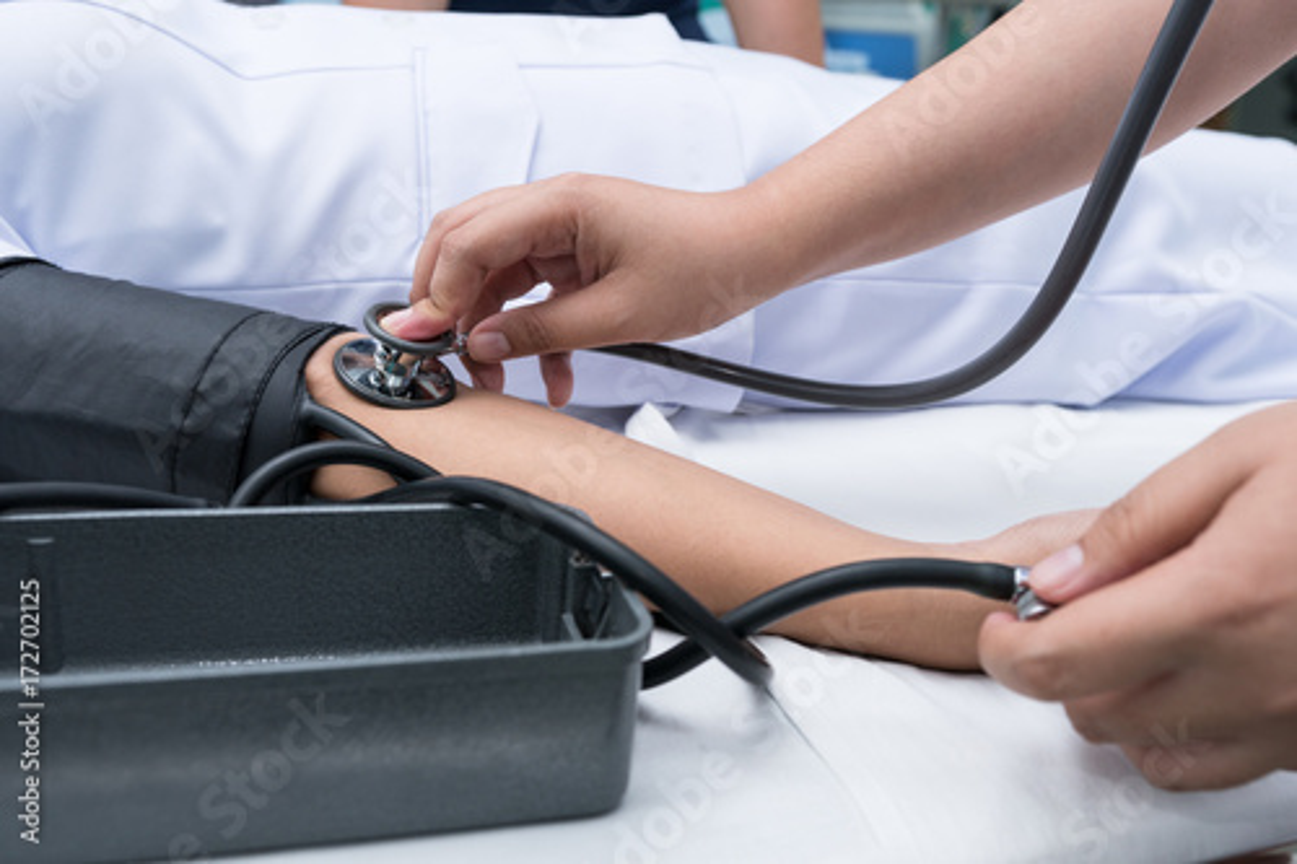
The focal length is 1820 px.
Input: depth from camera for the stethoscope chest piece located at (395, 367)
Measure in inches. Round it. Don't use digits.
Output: Twenty-six inches
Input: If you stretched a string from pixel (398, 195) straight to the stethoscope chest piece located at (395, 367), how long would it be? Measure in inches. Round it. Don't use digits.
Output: Four inches
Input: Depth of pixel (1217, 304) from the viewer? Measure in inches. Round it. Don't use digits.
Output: Thirty-two inches
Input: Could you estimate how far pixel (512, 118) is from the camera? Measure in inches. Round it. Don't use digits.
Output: Twenty-nine inches
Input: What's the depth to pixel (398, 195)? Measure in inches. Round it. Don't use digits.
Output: Twenty-nine inches
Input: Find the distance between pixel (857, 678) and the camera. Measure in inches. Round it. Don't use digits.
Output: Twenty-four inches
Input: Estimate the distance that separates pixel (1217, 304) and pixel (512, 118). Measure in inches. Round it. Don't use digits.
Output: Thirteen inches
